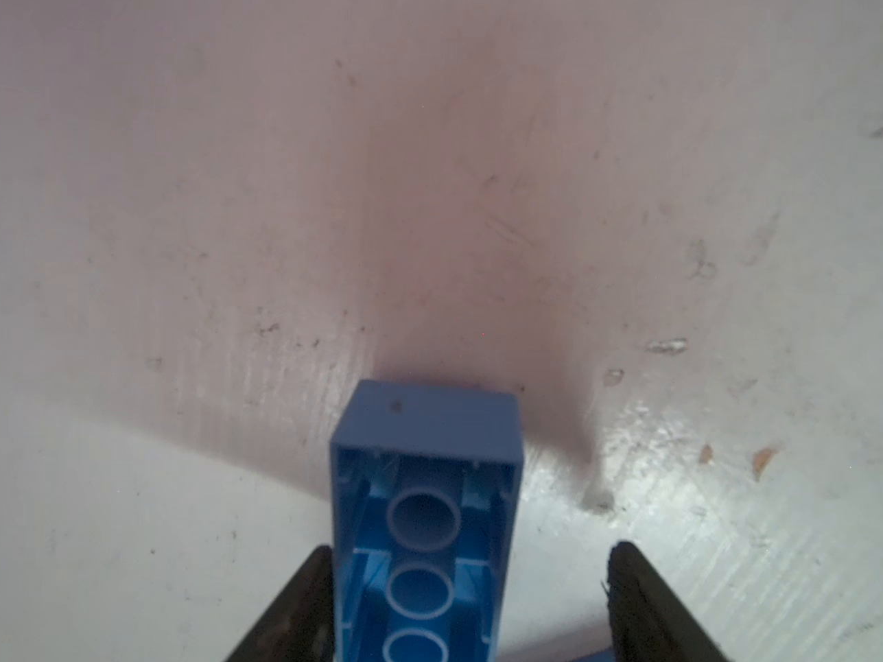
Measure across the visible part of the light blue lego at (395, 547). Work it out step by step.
Physical span ~ 3.1 cm
Edge pixels: (332, 539), (508, 563)
Span in pixels = sqrt((508 - 332)**2 + (563 - 539)**2) = 178 px
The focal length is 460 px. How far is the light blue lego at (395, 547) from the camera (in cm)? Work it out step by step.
Depth = focal length * physical span / span in pixels = 460 * 3.1 / 178 = 8.0 cm
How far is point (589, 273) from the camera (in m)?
0.09
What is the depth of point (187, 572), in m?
0.12
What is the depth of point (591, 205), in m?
0.08
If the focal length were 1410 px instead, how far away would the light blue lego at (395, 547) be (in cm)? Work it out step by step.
Depth = focal length * physical span / span in pixels = 1410 * 3.1 / 178 = 24.6 cm
